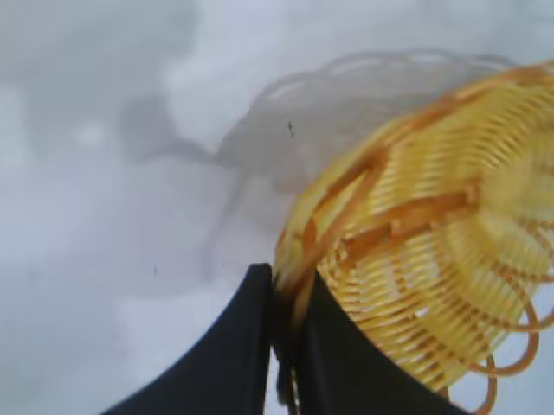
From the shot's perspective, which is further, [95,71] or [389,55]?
[389,55]

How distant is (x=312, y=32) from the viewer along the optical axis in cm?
18.5

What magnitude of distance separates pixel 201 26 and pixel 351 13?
2.44 inches

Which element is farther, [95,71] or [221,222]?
[221,222]

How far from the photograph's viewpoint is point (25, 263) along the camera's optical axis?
0.608ft

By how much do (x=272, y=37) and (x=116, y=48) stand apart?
60 mm

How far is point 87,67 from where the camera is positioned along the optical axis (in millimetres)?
169

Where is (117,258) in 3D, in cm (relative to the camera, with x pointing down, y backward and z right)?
(2.7, -19.5, -7.2)

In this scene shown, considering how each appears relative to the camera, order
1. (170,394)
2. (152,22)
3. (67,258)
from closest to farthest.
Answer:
(170,394) → (152,22) → (67,258)

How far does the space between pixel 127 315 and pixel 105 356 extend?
0.023m

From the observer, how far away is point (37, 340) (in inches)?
7.63

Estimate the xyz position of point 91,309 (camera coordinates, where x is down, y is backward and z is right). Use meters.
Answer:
(0.050, -0.198, -0.084)

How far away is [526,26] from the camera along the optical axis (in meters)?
0.202

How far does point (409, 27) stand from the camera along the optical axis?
194mm

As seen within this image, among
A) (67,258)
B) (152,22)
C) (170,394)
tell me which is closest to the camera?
(170,394)

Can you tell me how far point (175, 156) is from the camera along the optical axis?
0.615 feet

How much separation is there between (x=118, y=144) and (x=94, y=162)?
12mm

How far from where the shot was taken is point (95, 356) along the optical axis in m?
0.206

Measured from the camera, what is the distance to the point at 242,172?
0.646 feet

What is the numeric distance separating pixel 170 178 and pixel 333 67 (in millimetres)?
84

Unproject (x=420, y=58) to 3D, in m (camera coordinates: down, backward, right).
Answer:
(-0.061, -0.200, 0.061)

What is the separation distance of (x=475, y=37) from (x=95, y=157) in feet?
0.563
